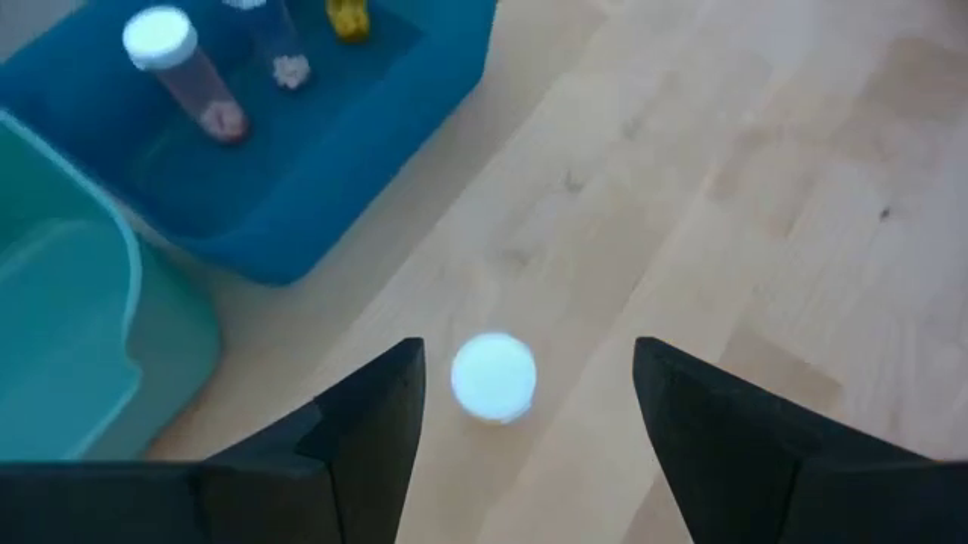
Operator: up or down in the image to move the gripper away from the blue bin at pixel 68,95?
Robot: down
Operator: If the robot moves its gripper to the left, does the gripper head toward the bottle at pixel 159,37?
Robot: yes
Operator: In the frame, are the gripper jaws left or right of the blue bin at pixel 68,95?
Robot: right
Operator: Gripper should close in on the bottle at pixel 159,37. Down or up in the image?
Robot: up
